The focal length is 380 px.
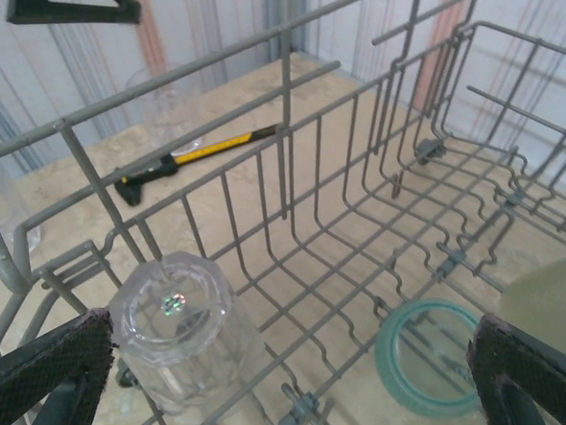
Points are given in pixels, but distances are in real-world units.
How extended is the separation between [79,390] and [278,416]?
234mm

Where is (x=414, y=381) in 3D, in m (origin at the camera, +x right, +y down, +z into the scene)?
(0.067, 0.086, 0.193)

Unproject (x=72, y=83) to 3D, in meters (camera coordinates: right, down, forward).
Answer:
(-0.290, -0.177, 0.517)

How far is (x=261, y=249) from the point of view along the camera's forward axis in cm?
39.6

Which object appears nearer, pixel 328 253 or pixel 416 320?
pixel 416 320

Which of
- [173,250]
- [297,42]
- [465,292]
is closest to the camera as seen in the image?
[465,292]

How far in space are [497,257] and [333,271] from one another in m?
0.182

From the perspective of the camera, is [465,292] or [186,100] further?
[186,100]

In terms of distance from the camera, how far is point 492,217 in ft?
1.192

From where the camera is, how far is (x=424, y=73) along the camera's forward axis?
0.536 metres

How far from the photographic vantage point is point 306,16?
0.661ft

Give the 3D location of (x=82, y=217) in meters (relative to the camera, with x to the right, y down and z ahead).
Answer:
(-0.226, 0.005, 0.428)

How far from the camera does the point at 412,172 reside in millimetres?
422

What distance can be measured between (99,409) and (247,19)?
1.934 feet

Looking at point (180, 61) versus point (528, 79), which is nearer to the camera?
point (528, 79)

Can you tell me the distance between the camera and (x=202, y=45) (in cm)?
60.8

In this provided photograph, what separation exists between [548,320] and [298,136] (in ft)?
1.163

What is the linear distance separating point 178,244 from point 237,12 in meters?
0.419

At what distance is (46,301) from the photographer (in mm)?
211

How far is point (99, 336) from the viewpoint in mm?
91

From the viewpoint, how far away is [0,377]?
0.063m

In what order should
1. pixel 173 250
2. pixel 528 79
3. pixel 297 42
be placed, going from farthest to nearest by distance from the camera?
pixel 297 42 → pixel 528 79 → pixel 173 250

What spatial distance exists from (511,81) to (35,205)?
1.935ft
